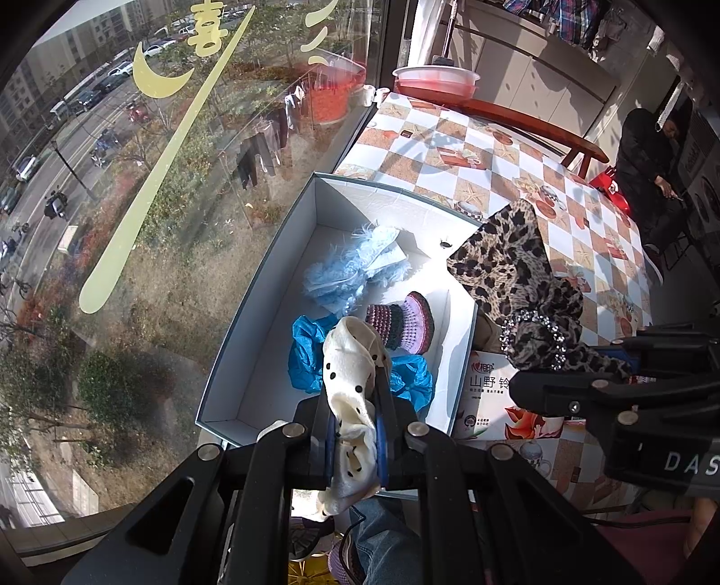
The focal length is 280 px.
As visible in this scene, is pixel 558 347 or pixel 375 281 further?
pixel 375 281

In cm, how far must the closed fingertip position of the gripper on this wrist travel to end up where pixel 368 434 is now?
4.7

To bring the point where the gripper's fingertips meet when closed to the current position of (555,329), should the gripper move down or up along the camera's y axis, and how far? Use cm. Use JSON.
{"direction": "up", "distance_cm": 2.6}

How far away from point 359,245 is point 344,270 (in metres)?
0.038

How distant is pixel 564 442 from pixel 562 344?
1.109 feet

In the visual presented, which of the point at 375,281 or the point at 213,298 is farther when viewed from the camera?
the point at 213,298

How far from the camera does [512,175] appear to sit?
0.444m

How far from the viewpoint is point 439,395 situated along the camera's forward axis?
25.6cm

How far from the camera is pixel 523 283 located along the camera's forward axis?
0.330 feet

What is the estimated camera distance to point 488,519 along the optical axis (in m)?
0.049

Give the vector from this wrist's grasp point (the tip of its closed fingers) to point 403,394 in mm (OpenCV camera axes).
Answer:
(49, 51, 127)

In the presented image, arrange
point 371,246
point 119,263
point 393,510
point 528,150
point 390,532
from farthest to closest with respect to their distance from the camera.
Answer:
point 393,510
point 528,150
point 390,532
point 371,246
point 119,263

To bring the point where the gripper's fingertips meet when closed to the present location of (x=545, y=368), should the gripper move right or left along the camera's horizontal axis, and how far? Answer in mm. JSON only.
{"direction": "right", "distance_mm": 82}

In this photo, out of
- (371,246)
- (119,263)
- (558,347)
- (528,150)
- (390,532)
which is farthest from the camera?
(528,150)

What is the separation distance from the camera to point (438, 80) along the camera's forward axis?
766 millimetres

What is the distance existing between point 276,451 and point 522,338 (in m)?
0.100

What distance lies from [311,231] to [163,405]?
99.3 centimetres

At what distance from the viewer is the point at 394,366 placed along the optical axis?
27.7 cm

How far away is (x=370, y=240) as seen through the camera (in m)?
0.319

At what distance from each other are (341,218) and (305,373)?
201mm

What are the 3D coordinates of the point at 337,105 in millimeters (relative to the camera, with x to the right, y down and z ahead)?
(-72, -946, 1047)

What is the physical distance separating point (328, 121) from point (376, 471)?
1.370 m

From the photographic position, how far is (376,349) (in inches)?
4.22

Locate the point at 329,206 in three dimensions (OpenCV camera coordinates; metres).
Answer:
(-0.029, -0.127, 0.332)

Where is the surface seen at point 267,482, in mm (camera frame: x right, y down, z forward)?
(-21, 43, 56)

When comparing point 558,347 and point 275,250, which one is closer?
point 558,347

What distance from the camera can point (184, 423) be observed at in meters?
0.857
